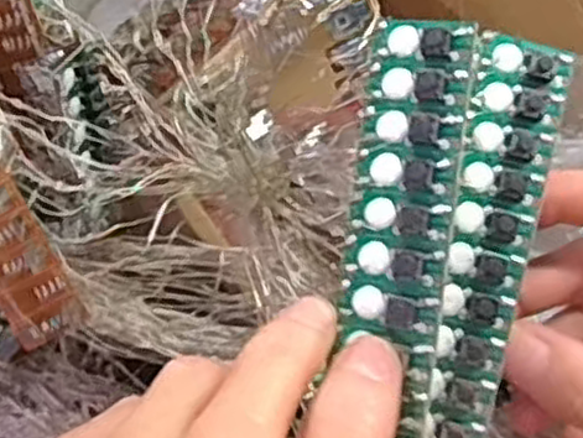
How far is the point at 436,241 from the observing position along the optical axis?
0.183 metres

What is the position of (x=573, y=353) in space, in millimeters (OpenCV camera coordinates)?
(70, 33, 227)

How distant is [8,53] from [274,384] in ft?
0.443

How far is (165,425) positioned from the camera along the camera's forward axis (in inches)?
6.57

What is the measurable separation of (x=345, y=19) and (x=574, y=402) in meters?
0.110

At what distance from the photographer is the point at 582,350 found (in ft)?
0.747

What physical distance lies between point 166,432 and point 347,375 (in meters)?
0.035

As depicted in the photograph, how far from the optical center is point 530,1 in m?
0.443

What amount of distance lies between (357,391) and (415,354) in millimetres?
22

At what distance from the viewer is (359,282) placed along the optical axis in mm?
189

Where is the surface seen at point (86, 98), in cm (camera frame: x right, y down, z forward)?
(-6.1, -3.6, 25.3)

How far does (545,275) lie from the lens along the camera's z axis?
0.253 m

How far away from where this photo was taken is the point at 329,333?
0.182 metres

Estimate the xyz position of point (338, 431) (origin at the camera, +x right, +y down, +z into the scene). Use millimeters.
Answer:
(8, 37, 159)

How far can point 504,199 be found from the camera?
0.203 meters

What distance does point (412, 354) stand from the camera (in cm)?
18.2
